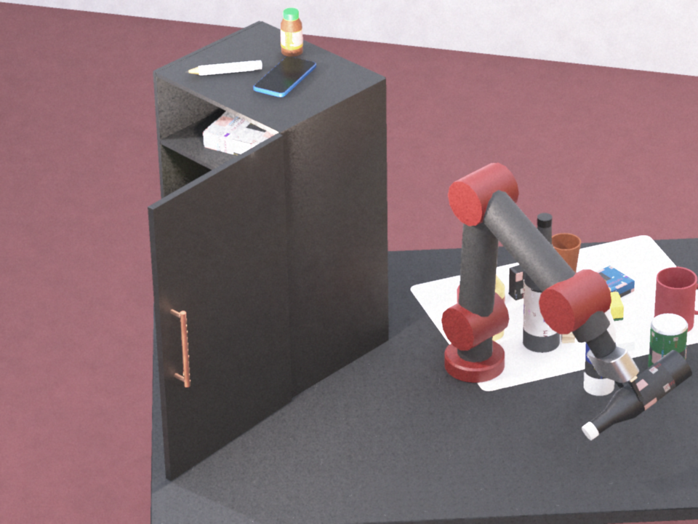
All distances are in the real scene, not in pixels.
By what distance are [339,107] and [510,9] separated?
114.73 inches

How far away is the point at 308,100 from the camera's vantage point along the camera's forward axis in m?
5.01

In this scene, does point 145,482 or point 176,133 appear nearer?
point 176,133

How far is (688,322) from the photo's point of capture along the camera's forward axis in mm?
5397

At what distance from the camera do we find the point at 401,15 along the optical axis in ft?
26.06

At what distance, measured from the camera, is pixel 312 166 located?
5.01m

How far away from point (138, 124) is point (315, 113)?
2707mm

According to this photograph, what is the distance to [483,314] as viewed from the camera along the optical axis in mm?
5209

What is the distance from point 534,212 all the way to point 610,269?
1617 mm

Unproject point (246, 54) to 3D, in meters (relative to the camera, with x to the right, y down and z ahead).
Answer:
(-0.201, -0.405, 5.163)

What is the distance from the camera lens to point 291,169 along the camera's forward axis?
4.97 meters

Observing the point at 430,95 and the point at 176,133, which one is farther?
the point at 430,95

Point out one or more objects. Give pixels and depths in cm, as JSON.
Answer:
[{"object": "marker", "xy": [226, 68], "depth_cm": 509.2}]

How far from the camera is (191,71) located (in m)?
5.09

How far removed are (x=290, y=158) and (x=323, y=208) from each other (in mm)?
171

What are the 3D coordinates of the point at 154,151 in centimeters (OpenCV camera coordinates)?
(-55.2, -31.5, 748.2)

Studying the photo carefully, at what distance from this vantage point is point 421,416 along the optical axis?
517.8cm

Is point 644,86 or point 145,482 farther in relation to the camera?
point 644,86
